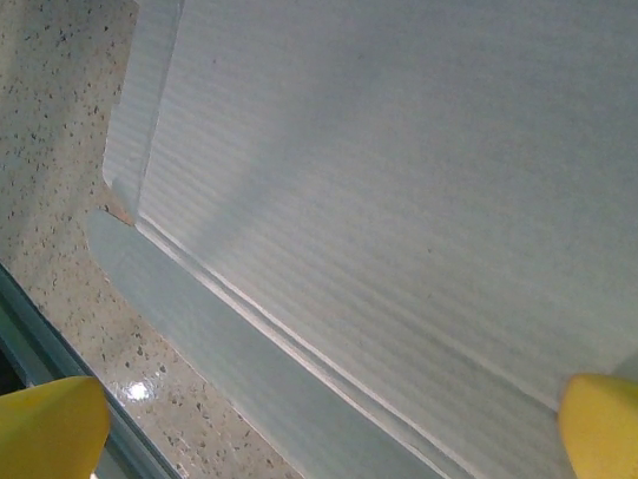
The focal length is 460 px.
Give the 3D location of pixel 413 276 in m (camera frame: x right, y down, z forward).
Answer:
(0.023, 0.009, 0.114)

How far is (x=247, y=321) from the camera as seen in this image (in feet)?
0.500

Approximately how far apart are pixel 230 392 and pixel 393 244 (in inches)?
3.23

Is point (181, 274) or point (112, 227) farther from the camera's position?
point (112, 227)

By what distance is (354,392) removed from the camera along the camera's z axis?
0.127m

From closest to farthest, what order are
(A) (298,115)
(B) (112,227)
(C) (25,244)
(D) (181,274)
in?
(A) (298,115), (D) (181,274), (B) (112,227), (C) (25,244)

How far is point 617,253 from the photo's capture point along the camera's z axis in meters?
0.087

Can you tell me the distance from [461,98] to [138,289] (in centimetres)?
14.8

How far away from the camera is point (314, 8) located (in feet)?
0.423

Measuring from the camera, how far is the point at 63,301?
0.776 ft

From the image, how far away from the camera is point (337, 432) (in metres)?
0.132

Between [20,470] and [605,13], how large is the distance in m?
0.128

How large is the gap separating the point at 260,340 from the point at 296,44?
0.300 feet

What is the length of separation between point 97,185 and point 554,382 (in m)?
0.196

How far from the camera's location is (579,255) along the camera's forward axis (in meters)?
0.091

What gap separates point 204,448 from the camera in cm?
17.0

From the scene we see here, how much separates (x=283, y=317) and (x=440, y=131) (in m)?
0.072

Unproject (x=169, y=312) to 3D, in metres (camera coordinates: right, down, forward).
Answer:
(-0.058, 0.028, 0.179)

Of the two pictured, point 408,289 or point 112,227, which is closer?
point 408,289

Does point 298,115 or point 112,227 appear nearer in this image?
point 298,115

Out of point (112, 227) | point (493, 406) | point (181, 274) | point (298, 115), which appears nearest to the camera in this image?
point (493, 406)

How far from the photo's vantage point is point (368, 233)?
0.399ft

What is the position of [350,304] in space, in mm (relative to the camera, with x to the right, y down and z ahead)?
(9, 18, 126)
